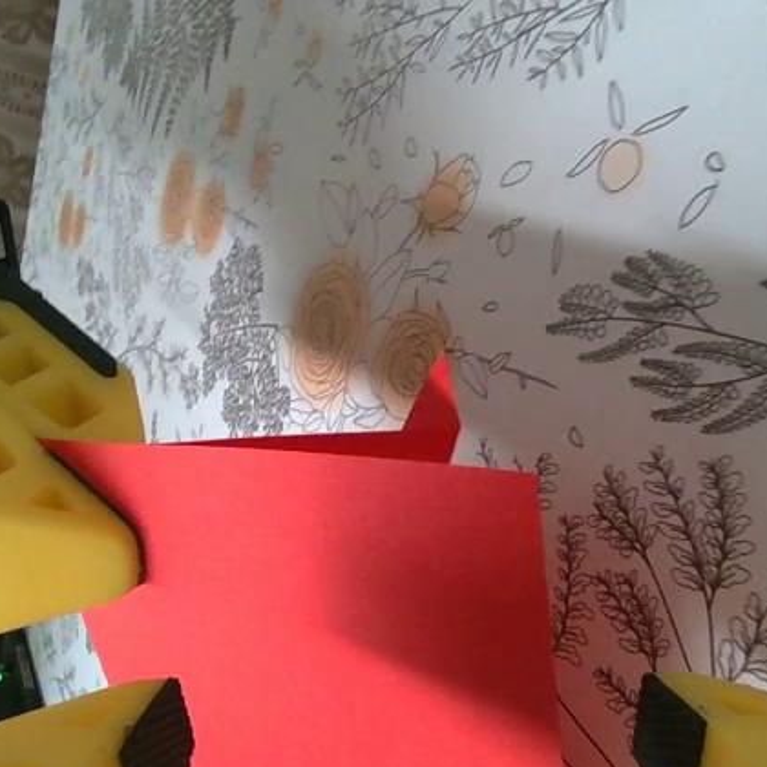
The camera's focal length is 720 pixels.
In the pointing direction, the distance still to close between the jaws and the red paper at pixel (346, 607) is 0.015 m.
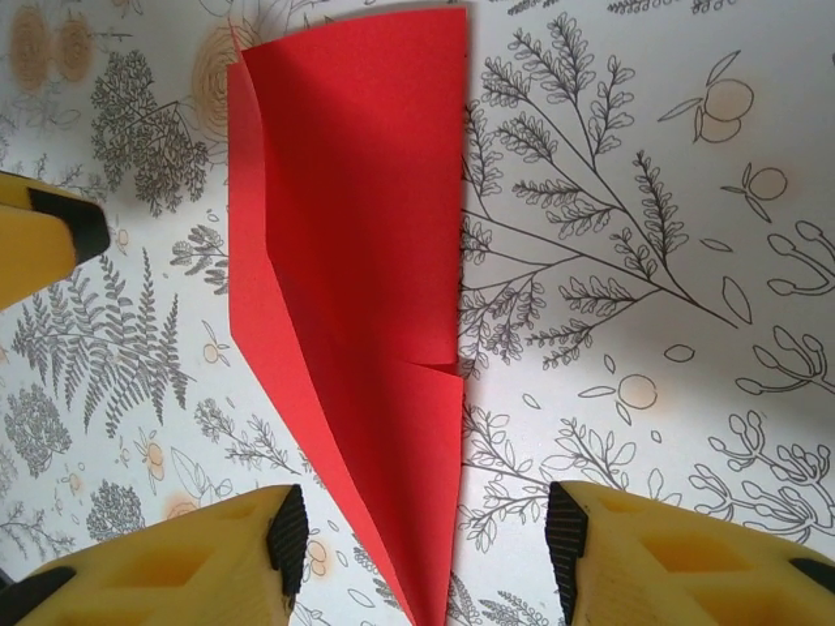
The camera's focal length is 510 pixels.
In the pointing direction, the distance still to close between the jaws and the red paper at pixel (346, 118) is 0.095 m.
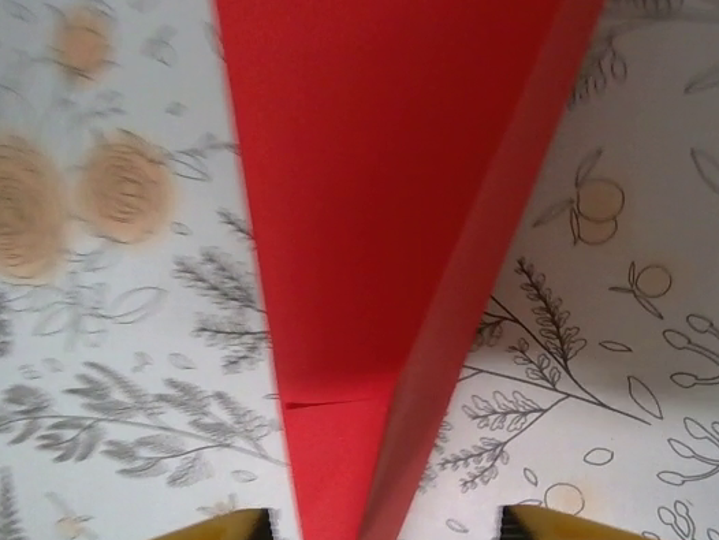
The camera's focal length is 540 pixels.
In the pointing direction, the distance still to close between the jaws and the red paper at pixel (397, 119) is 0.052 m.
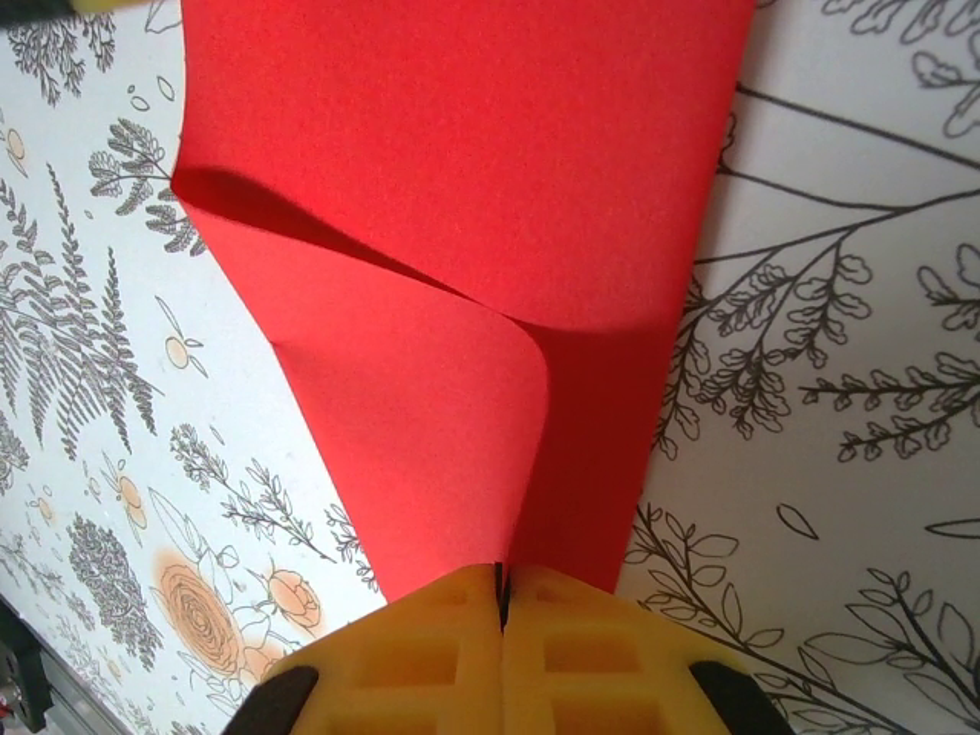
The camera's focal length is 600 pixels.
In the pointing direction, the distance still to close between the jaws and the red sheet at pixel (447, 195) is 0.018 m.
